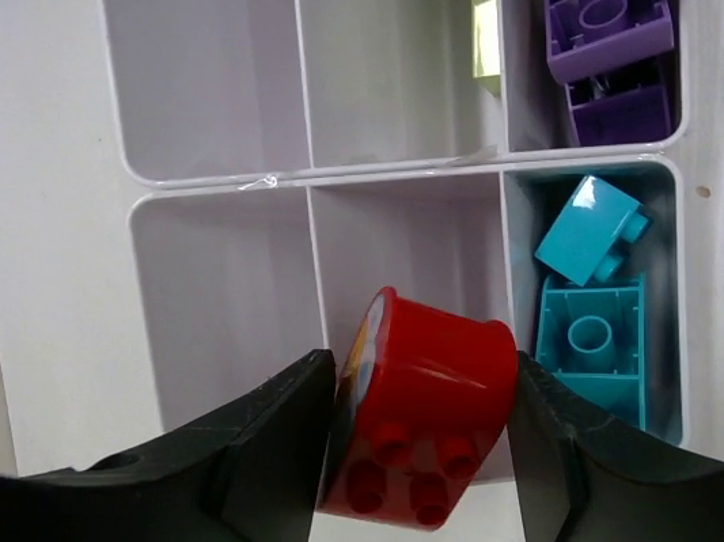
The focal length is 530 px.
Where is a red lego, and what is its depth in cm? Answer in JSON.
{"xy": [427, 383], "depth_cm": 11.7}
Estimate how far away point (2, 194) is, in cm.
37.7
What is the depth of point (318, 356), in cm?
13.9
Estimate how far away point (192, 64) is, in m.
0.164
